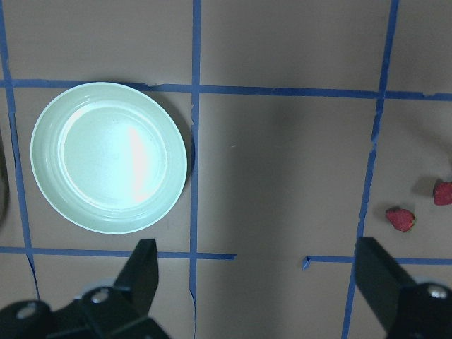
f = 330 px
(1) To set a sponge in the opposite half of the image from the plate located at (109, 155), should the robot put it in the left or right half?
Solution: Right
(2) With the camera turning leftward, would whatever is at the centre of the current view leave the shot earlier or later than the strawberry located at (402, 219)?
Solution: Later
